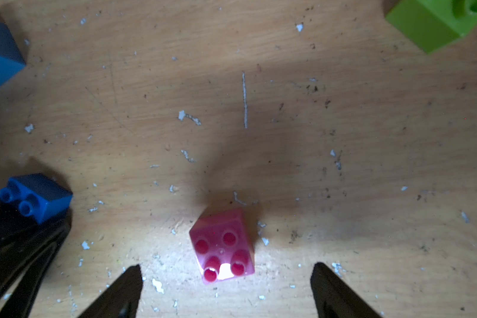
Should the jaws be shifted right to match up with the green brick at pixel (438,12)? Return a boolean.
True

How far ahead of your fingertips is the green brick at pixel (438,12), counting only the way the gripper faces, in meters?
0.050 m

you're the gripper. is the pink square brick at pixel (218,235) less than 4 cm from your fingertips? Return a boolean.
True

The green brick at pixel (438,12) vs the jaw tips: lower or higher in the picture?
Higher

